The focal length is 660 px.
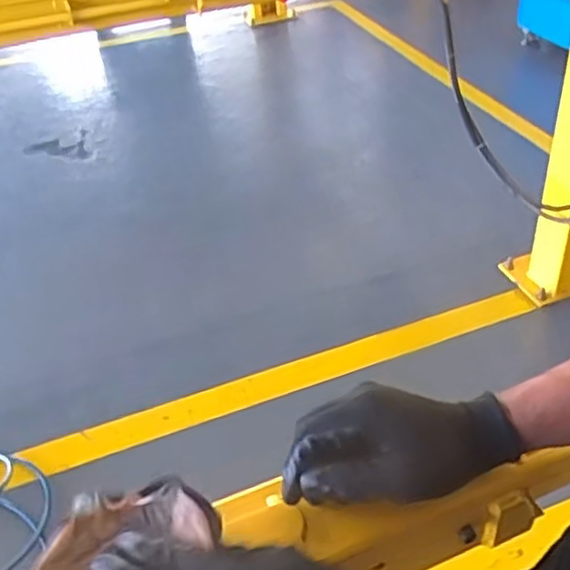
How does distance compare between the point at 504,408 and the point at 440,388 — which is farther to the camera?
the point at 440,388

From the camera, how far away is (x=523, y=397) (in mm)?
481

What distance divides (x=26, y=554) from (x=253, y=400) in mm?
656

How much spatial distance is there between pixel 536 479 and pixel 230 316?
1.715 meters

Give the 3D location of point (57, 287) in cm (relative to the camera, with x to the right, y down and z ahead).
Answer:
(-82.9, 0.5, 246.2)

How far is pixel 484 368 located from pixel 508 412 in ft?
5.194

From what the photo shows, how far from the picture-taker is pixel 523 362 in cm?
201.7

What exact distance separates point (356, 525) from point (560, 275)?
1854mm

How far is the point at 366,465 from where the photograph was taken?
1.542ft

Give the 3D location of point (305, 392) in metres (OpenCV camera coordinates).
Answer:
(0.062, 0.302, 1.906)

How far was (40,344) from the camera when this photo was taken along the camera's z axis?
230.6 centimetres

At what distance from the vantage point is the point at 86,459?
5.877 feet

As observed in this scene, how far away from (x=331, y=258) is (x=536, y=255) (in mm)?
706

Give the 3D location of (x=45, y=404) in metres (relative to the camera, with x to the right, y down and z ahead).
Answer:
(-0.731, 0.360, 2.081)

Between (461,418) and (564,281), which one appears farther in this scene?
(564,281)

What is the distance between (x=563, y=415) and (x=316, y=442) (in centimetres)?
17.6

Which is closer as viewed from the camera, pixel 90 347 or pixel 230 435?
pixel 230 435

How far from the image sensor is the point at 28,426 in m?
2.008

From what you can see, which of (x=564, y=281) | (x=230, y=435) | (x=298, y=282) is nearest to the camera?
(x=230, y=435)

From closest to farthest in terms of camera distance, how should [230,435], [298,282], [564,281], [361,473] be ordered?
[361,473]
[230,435]
[564,281]
[298,282]

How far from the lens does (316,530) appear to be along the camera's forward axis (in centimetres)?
49.1

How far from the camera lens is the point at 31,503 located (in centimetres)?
164.7

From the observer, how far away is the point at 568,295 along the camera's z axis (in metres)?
2.145
